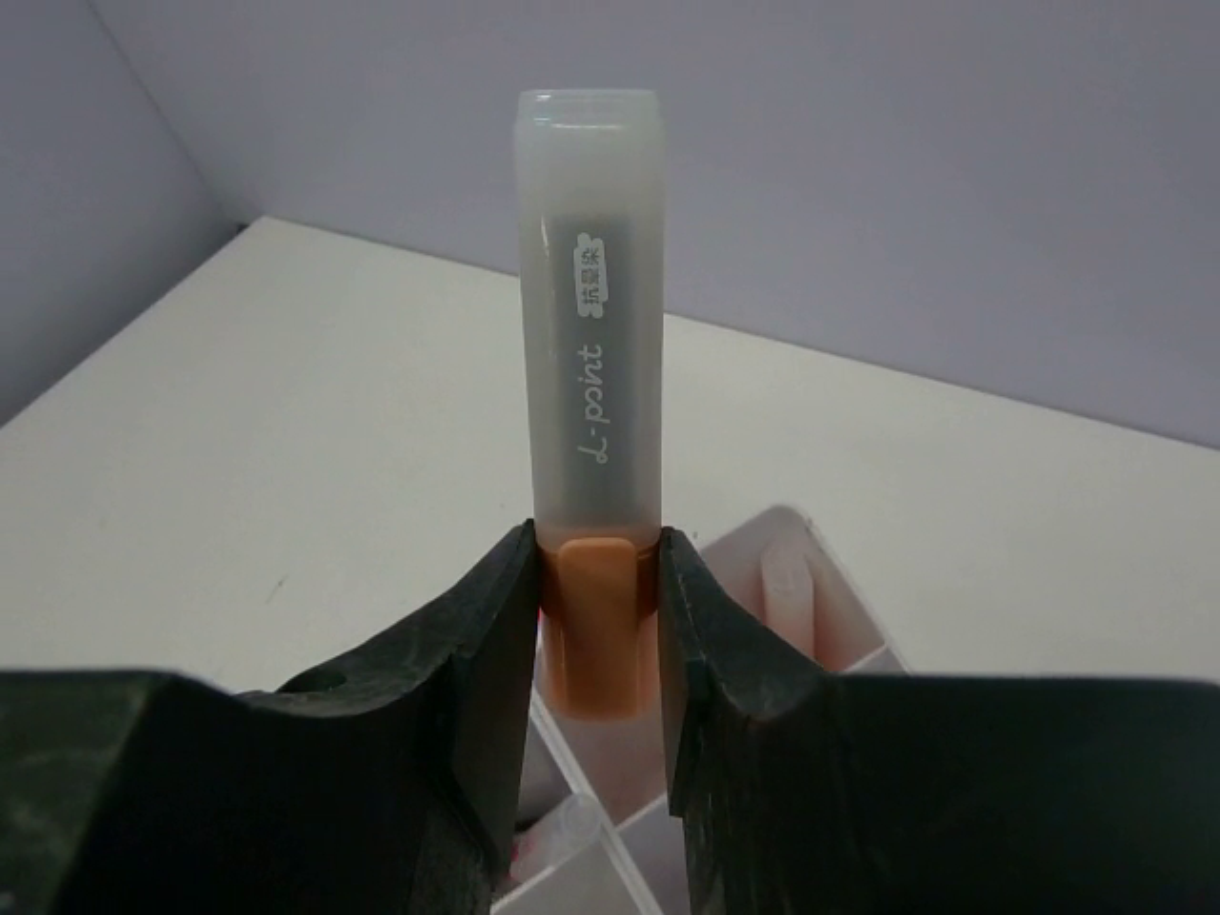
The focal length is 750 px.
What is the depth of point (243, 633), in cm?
38.5
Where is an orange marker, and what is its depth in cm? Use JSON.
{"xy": [591, 143], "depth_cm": 11.0}
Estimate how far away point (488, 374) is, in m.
0.48
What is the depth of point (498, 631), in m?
0.10
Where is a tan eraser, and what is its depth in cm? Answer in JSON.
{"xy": [599, 582], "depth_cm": 13.2}
